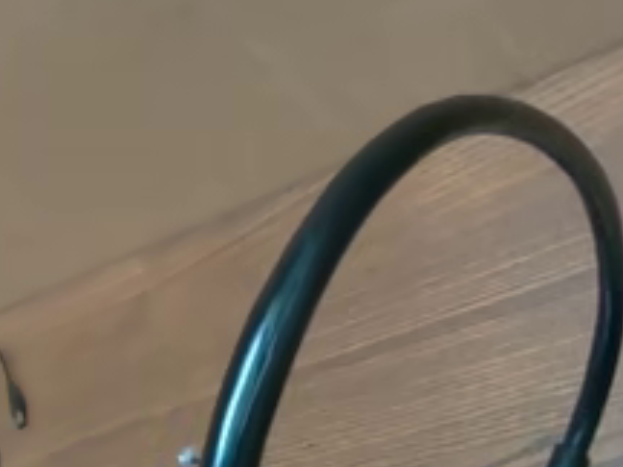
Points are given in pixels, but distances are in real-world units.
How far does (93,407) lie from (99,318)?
0.09m

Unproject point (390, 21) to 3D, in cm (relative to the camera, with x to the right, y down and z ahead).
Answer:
(5.2, -14.4, 63.3)

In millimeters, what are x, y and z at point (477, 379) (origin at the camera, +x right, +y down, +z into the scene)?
(103, 91, 610)

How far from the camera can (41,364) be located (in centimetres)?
86.5

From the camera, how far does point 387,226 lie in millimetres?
705

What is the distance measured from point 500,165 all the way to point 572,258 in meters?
0.09

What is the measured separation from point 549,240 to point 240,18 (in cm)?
25.0

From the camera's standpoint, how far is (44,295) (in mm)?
911

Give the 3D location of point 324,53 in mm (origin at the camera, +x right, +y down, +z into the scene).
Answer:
(8, -127, 657)

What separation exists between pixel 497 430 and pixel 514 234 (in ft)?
0.43

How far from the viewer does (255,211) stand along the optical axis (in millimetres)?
792

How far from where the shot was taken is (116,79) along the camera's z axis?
0.67 metres

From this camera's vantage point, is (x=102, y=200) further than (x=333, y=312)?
Yes

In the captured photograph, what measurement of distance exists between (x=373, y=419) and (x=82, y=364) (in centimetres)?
31.3

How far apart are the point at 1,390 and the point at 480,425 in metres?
0.49

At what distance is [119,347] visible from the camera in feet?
2.67

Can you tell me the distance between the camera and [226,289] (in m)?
0.77

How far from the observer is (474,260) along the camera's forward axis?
0.65 meters

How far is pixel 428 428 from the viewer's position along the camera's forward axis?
2.016 feet

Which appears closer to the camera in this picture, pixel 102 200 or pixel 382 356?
pixel 382 356
